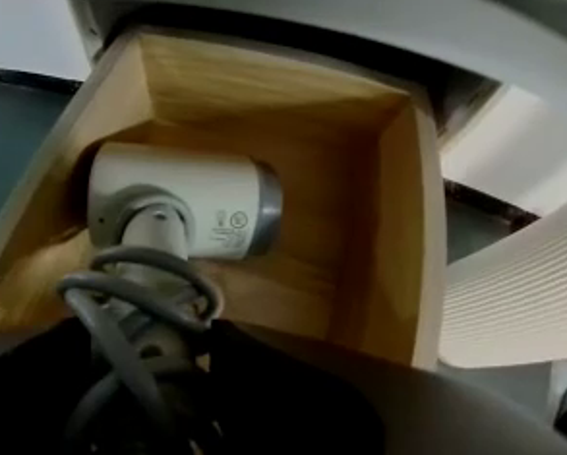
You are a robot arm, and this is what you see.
How far into the scene is the spot at x=39, y=109, counting from the camera?
809 millimetres
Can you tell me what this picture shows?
A white device that looks like a hair dryer, with a grey cord looped around its handle, is in an open wooden drawer.
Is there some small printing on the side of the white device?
Yes, there is.
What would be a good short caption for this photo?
White hair dryer in an open drawer
Is the spot at x=219, y=128 less than 500 millimetres out from the lens?
yes
For this photo, is the white hair dryer located at x=186, y=196 or the open wooden drawer located at x=387, y=233 closer to the camera?
the white hair dryer
